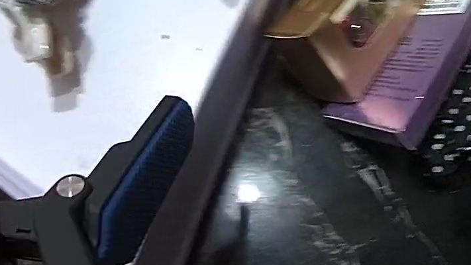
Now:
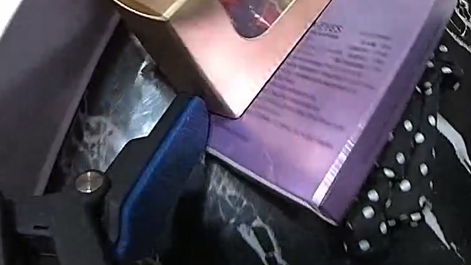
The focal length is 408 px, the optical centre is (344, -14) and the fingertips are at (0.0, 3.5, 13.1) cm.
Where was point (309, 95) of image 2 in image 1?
[394, 77]
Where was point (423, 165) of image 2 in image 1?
out of view
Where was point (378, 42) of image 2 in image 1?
[433, 43]
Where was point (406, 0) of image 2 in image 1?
[450, 18]
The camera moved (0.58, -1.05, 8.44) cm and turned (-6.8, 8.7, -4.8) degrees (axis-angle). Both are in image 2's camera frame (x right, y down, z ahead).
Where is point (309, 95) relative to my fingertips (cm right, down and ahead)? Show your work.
Match in image 1: (394, 77)
Lens distortion: small
Corrected for the turn = (394, 77) rotated by (6.8, -8.7, 4.8) degrees = (326, 28)
Parallax in y = 28 - 95 = -67 px
Pixels from centre = 28 - (-14) = 42 px
Depth = (focal length * move down - pixels from centre * move ahead) / parallax = (408 * (-1.05) - 42 * 8.44) / (-67) = (-428.4 - 354.48) / (-67) = -782.88 / (-67) = 11.7 cm
Right of the camera = (x - centre x) * depth / focal length = (309 - 344) * 11.7 / 408 = -1.0 cm
Down from the camera = (y - centre y) * depth / focal length = (95 - (-14)) * 11.7 / 408 = 3.1 cm
From the fingertips = (right, down, depth) - fingertips = (-1.0, 3.1, 11.7) - (0.0, 3.5, 13.1) = (-1.0, -0.4, -1.4) cm
Would the fingertips close on that exact spot? yes
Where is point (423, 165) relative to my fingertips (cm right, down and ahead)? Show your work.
Match in image 1: out of view, so can't triangulate
Depth ~ 14.1 cm
Right of the camera ~ 3.0 cm
Down from the camera ~ 6.7 cm
From the fingertips = (right, down, depth) - fingertips = (3.0, 6.7, 14.1) - (0.0, 3.5, 13.1) = (3.0, 3.2, 1.0) cm
Would the fingertips close on that exact spot? no
